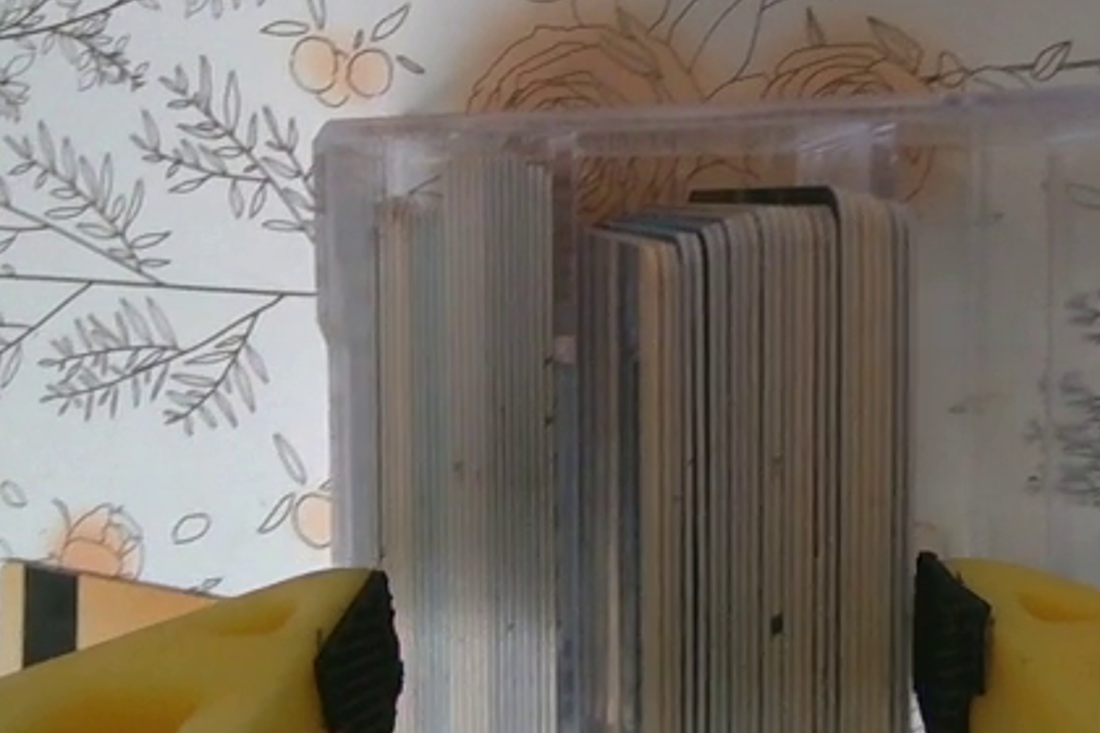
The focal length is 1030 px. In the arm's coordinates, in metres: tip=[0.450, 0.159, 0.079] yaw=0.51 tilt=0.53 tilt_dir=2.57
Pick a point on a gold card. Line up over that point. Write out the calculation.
Gold card: pixel (72, 603)
Going straight down, the gripper lands at: (654, 611)
Gap right in the picture: about -0.129 m
Gap up in the picture: about -0.031 m
Picture right, in the arm's axes = (cos(yaw), sin(yaw)) = (cos(0.51), sin(0.51)) = (0.873, 0.488)
Picture up, in the arm's axes = (-sin(yaw), cos(yaw)) = (-0.488, 0.873)
Move = gap right * picture right + gap up * picture up = -0.129 * (0.873, 0.488) + (-0.031) * (-0.488, 0.873) = (-0.097, -0.090) m
Target = tip + move = (0.450, 0.159) + (-0.097, -0.090) = (0.353, 0.069) m
Distance to move = sqrt((-0.097)^2 + (-0.090)^2) = 0.132 m
Already lined up (within 0.02 m)? 0.132 >= 0.02, so no
